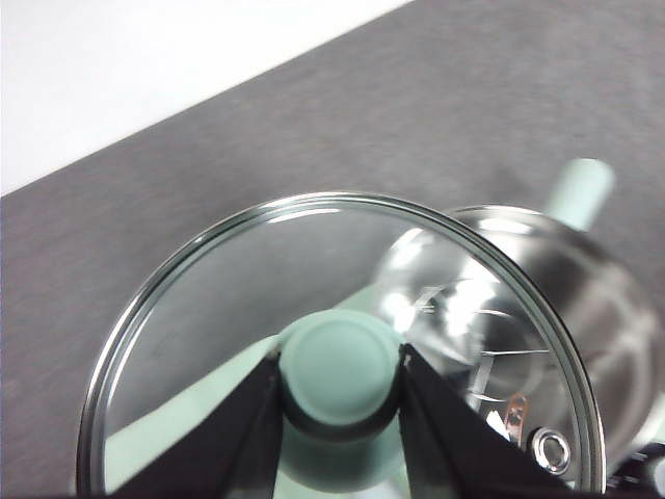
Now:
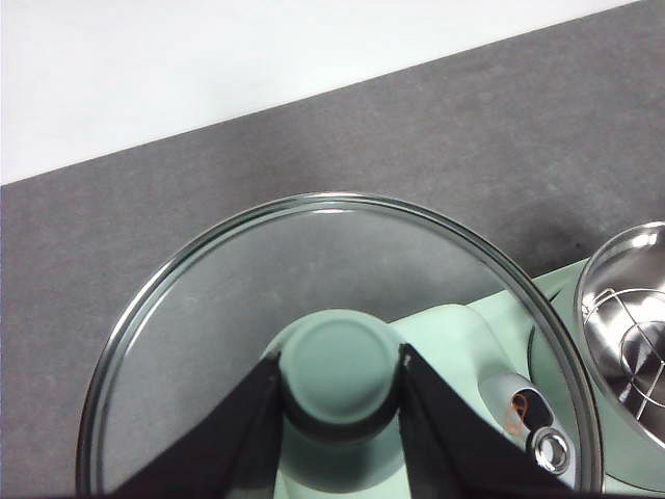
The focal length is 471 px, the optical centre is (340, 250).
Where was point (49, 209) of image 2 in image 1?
out of view
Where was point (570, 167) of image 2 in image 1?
[405, 160]
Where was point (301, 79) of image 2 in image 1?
[111, 121]
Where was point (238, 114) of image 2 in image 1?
[50, 171]
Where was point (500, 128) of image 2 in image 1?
[332, 133]
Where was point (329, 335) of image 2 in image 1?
moved
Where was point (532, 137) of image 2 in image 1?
[364, 137]
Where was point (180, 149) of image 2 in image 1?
out of view
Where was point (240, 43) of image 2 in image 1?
[17, 97]
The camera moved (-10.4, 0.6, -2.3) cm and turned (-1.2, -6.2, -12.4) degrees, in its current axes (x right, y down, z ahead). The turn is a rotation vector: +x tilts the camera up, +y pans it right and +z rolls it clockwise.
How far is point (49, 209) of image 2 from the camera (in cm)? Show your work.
In image 1: out of view, so can't triangulate
Depth by eye ≈ 49.1 cm
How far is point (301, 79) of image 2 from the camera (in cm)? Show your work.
In image 1: (111, 121)
Lens distortion: small
Without the rotation = (111, 121) rotated by (1.2, 6.2, 12.4) degrees = (202, 77)
Shift in x = 202 - 301 = -99 px
Pixels from centre = 202 - 340 = -138 px
Depth = (focal length · move right - pixels from centre · move ahead) / shift = (471 · (-10.4) - (-138) · (-2.3)) / (-99) = (-4898.4 - 317.4) / (-99) = -5215.8 / (-99) = 52.7 cm
